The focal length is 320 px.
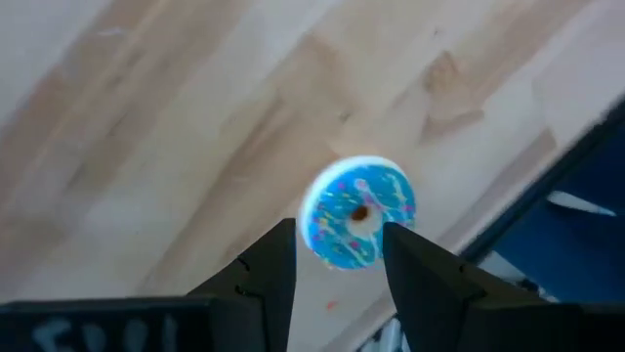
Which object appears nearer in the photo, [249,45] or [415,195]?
[249,45]

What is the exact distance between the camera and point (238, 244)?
0.139 m

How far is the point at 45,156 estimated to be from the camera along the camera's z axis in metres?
0.104

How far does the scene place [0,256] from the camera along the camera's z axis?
0.369ft

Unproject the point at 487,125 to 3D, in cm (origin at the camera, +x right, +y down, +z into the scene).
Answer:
(8.3, -2.5, 15.1)

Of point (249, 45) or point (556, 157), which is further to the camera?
point (556, 157)

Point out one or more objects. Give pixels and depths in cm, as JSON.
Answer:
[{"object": "teal sprinkled donut", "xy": [356, 225], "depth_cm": 12.8}]

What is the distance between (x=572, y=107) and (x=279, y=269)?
0.580ft

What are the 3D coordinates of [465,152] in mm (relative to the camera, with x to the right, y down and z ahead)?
(73, -13, 153)

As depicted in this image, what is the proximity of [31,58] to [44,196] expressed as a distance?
0.046m

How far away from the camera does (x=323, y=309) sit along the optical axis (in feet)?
0.556

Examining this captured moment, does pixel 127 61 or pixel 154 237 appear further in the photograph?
pixel 154 237

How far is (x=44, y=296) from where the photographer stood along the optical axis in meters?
0.123

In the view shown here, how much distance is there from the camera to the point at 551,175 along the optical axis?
172 mm

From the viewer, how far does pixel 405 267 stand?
0.087m

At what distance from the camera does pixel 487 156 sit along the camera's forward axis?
0.158 metres

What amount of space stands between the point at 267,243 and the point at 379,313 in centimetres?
12.2

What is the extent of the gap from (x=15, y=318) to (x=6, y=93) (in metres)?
0.094
